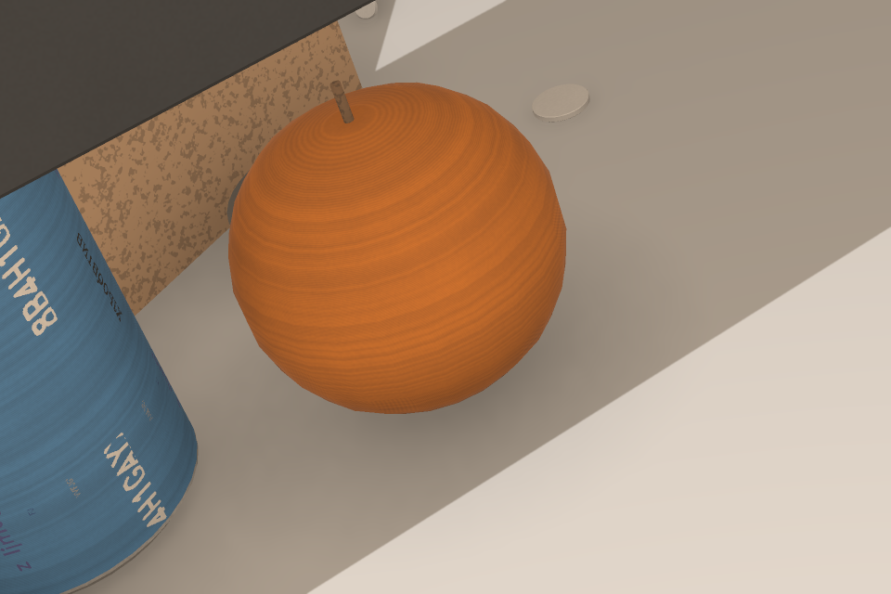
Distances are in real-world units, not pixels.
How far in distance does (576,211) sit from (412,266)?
0.109m

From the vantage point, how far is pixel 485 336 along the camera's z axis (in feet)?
1.179

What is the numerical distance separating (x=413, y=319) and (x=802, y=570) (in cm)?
9.9

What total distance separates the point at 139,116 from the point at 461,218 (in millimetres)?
122

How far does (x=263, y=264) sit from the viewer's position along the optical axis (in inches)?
14.19

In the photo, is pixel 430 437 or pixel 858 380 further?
pixel 430 437

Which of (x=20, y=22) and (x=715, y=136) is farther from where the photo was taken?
(x=715, y=136)

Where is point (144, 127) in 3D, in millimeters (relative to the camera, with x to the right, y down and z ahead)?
(-88, -49, 458)

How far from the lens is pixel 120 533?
1.231 feet

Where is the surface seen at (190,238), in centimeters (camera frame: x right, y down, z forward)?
(-7.8, -1.8, 48.1)

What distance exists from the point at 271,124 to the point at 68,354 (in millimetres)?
163

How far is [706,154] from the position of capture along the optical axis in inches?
17.70

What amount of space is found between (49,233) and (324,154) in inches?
2.51

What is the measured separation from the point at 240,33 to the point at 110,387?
145mm

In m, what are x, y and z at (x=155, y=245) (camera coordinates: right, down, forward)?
(-0.087, -0.015, 0.470)

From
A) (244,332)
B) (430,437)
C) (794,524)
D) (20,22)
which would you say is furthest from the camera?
(244,332)

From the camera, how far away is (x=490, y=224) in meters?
0.354

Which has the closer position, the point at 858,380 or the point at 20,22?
the point at 20,22

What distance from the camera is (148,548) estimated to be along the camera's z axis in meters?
0.387

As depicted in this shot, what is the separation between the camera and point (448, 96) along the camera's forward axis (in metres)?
0.374

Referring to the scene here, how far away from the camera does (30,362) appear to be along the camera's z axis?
345mm

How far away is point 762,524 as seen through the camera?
1.106 feet

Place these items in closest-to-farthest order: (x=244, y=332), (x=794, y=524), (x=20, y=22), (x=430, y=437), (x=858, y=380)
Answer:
(x=20, y=22) < (x=794, y=524) < (x=858, y=380) < (x=430, y=437) < (x=244, y=332)
